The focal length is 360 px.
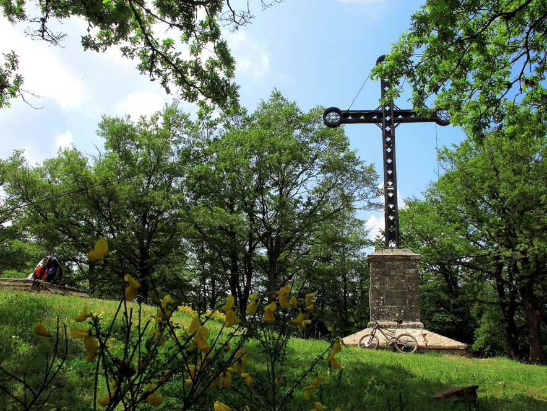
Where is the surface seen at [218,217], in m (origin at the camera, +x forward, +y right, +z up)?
(15.37, -2.35, -0.53)

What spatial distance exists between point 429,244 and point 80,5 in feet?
49.3

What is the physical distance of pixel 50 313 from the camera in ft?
16.7

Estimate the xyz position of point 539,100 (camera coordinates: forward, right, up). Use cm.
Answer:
(652, 484, 191)

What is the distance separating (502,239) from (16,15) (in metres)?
16.1

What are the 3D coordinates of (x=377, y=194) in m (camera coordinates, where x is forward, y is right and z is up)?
(17.50, 5.10, 0.51)

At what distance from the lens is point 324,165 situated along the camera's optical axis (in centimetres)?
1734

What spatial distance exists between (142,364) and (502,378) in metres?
5.75

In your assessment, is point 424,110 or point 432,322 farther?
point 432,322

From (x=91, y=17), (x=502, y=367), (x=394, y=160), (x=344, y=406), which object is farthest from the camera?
(x=394, y=160)

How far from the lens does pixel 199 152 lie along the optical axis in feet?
63.9

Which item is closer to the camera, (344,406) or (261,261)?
(344,406)

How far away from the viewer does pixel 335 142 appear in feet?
58.7

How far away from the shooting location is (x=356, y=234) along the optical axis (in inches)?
880

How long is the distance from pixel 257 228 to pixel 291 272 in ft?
13.4

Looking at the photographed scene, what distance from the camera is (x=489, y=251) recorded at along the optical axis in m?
14.1

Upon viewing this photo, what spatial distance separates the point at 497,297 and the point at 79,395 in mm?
19172

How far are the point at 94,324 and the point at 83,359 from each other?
331 cm

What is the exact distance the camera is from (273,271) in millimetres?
17172

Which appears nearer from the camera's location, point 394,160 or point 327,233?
point 394,160

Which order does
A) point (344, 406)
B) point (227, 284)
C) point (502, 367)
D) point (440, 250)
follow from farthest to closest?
1. point (227, 284)
2. point (440, 250)
3. point (502, 367)
4. point (344, 406)

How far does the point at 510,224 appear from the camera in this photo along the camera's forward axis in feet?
44.1

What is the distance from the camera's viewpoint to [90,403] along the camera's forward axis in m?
2.89
